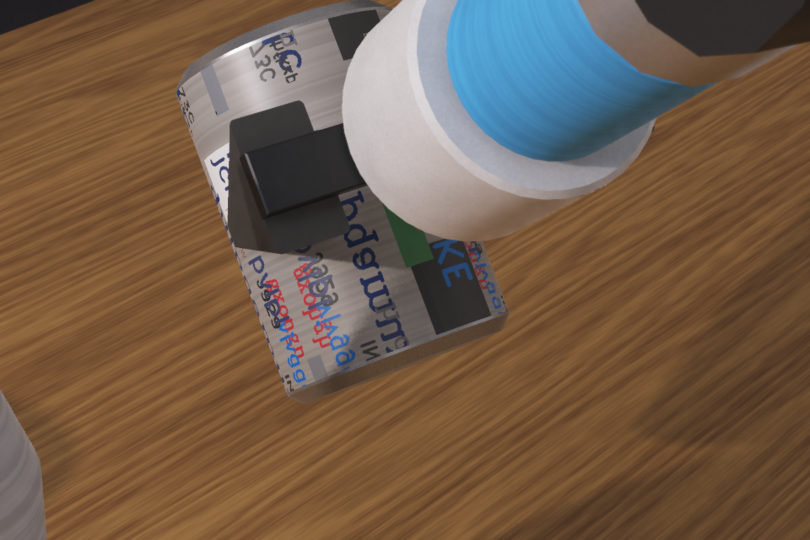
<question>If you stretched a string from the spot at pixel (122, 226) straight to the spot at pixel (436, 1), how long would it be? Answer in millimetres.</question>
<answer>427 millimetres</answer>
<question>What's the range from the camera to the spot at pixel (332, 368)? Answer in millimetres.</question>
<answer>558 millimetres</answer>
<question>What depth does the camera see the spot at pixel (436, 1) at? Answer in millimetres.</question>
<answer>445 millimetres</answer>
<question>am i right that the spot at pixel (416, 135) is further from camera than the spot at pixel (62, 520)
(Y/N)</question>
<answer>N</answer>
